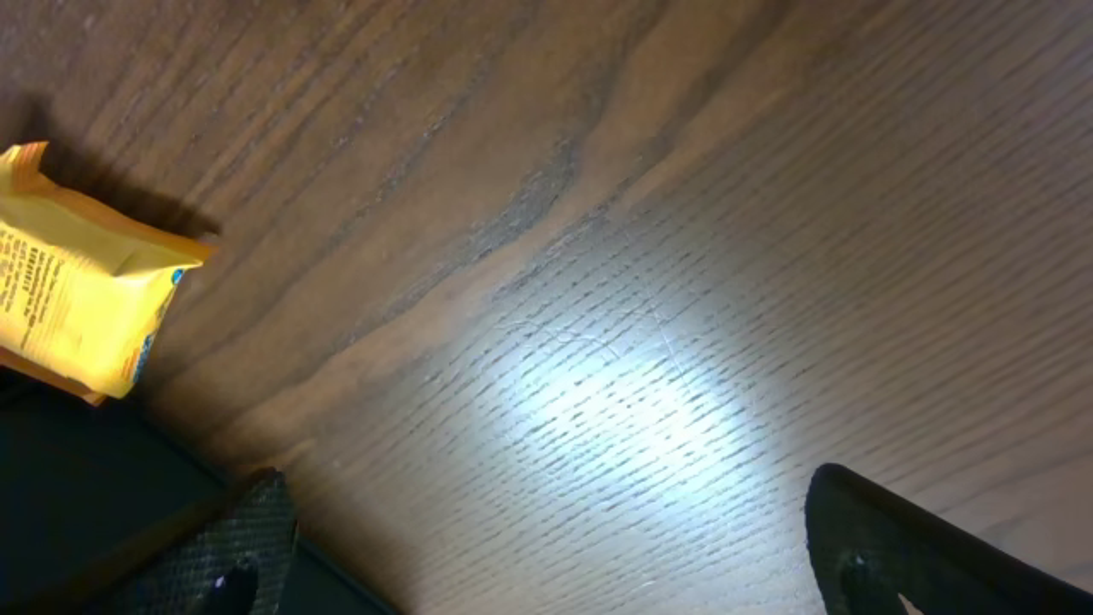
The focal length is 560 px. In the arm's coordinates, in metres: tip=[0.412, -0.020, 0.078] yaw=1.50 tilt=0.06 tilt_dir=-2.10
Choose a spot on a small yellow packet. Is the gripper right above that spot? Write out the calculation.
Small yellow packet: at (93, 265)
Where the gripper would land: (559, 305)
Error right in the picture ≈ -0.131 m
Error up in the picture ≈ 0.018 m
Picture right, in the arm's axes = (cos(yaw), sin(yaw)) = (cos(1.50), sin(1.50)) = (0.071, 0.997)
Picture up, in the arm's axes = (-sin(yaw), cos(yaw)) = (-0.997, 0.071)
Move = error right × picture right + error up × picture up = -0.131 × (0.071, 0.997) + 0.018 × (-0.997, 0.071) = (-0.027, -0.129) m
Target = tip + move = (0.412, -0.020) + (-0.027, -0.129) = (0.385, -0.149) m
Length of the move = √((-0.027)² + (-0.129)²) = 0.132 m
Lined up (within 0.02 m)? 0.132 ≥ 0.02, so no
